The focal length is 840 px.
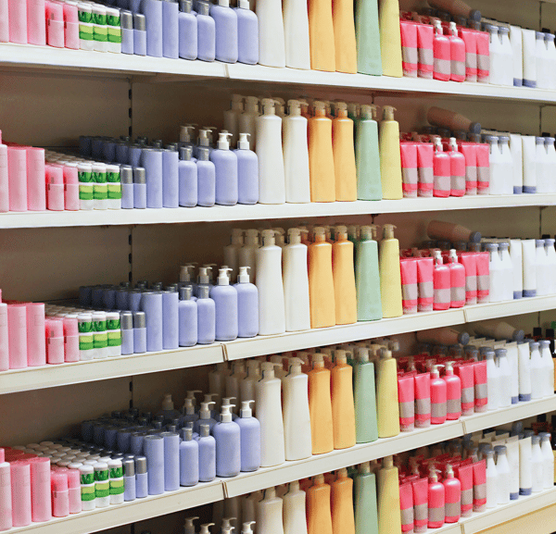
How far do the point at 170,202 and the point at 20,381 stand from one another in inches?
25.8

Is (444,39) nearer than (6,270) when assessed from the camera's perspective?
No

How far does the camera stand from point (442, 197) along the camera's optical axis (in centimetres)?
322

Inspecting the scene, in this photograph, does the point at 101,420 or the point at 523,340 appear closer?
the point at 101,420

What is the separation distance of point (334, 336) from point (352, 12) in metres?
1.10

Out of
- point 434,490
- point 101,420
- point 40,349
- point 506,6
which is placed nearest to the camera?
point 40,349

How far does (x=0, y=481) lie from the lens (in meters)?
2.07

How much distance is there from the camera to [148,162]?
2.36 meters

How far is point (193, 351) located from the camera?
2.46 m

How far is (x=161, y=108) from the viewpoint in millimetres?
2861

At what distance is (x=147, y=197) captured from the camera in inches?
93.5

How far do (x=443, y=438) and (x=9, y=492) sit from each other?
1709 millimetres

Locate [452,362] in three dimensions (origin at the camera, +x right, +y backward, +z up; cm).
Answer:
(70, -333, -38)

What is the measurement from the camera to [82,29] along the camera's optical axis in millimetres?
2195

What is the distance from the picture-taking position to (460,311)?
3.27 meters

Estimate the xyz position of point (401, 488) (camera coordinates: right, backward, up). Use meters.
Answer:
(0.46, -3.08, -0.82)

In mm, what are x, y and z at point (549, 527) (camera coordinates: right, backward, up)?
(1206, -3717, -1163)

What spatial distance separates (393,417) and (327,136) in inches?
40.7

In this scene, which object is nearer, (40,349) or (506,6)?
(40,349)

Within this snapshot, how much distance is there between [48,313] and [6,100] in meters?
0.69

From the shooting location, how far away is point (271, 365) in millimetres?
2672

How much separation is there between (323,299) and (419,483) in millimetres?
857

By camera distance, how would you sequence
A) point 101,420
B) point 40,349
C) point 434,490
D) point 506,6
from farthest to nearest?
1. point 506,6
2. point 434,490
3. point 101,420
4. point 40,349
